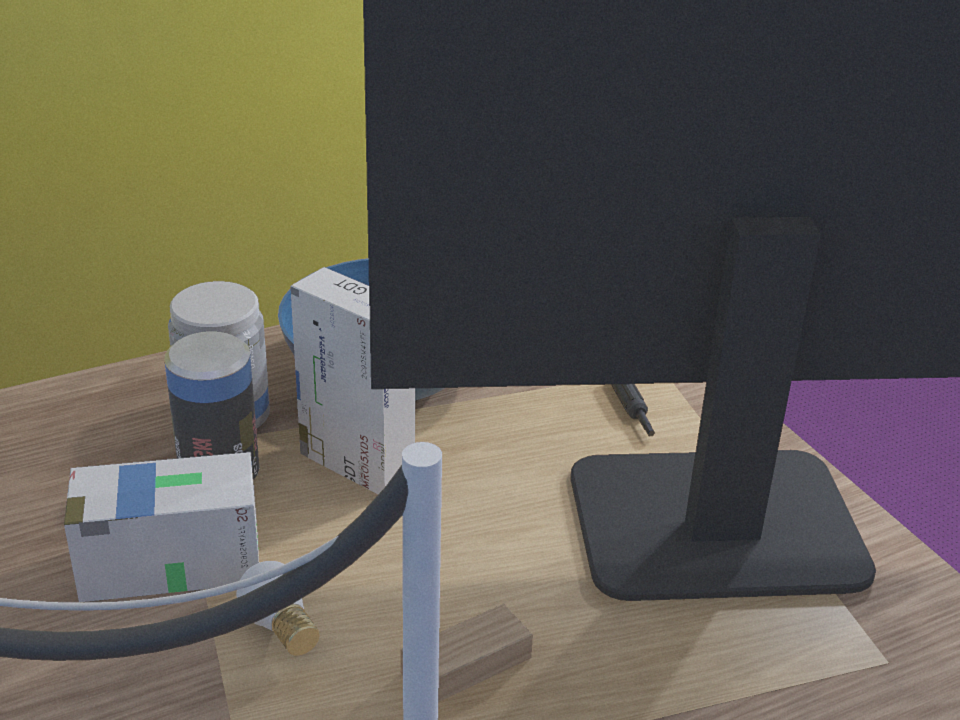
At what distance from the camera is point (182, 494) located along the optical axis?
36.85 inches

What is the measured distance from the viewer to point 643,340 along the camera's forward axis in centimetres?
93.3

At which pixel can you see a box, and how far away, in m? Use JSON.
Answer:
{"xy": [340, 384], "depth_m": 1.028}

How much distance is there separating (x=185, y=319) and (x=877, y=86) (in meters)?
0.562

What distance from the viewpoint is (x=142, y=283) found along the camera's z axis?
56.93 inches

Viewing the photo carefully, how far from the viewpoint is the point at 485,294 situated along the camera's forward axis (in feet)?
2.959

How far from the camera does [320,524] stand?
3.376 feet

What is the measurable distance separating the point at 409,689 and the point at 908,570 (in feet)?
1.868

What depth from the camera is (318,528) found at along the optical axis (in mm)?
1025

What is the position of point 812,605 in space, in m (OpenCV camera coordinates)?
(0.249, 0.184, 0.969)

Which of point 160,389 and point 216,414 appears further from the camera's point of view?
point 160,389

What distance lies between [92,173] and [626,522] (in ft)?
2.283

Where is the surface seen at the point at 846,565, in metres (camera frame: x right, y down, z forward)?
(0.281, 0.158, 0.992)

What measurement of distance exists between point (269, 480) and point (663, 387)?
1.237 feet

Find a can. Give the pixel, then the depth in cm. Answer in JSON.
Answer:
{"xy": [212, 396], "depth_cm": 99.6}

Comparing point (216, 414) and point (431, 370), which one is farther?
point (216, 414)

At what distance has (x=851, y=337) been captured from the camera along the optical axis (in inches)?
37.26

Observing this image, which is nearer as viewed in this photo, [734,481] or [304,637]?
[304,637]

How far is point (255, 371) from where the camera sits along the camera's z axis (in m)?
1.094
